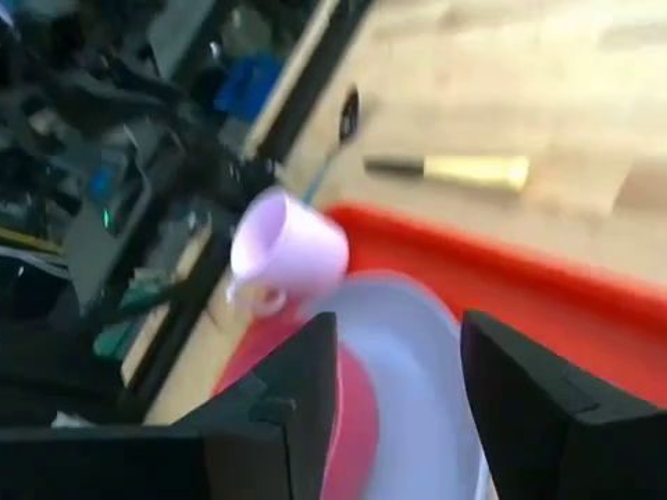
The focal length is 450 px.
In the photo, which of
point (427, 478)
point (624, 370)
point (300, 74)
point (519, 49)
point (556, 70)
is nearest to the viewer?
point (624, 370)

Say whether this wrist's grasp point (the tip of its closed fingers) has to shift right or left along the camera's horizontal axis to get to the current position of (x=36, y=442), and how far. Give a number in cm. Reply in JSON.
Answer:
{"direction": "left", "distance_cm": 3.9}

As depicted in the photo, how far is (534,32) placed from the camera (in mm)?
405

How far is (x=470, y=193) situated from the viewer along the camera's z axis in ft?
1.248

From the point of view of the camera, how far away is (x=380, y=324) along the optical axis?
37.7 cm

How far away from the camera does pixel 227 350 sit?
57.3 cm

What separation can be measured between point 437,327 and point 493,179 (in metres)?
0.132

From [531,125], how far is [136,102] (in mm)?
355

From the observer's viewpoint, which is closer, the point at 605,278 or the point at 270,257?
the point at 605,278

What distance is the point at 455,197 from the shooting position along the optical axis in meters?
0.392

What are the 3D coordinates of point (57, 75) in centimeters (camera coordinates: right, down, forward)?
(-24.2, -15.3, 40.3)

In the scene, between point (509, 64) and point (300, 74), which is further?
point (300, 74)

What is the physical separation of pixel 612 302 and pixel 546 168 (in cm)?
12.6

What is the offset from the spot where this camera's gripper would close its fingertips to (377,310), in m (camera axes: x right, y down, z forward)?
(0.022, 0.032, 0.268)

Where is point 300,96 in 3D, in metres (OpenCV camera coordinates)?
(-0.049, -0.235, 0.689)

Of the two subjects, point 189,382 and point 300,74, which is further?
point 300,74

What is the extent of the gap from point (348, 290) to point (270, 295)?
137mm

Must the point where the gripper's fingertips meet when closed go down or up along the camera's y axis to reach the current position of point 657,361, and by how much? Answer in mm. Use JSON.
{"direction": "down", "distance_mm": 41}

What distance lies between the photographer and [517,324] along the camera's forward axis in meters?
0.299

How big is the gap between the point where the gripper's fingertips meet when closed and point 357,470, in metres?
0.207

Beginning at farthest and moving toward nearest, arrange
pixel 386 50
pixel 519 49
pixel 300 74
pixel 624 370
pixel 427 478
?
pixel 300 74
pixel 386 50
pixel 519 49
pixel 427 478
pixel 624 370

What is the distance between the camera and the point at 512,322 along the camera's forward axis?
0.302 m

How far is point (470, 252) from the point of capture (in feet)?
1.086

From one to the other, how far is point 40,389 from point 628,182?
69.2 centimetres

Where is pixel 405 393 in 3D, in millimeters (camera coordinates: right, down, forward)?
(55, 109, 337)

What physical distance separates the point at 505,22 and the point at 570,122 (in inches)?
6.54

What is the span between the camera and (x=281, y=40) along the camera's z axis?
3.222m
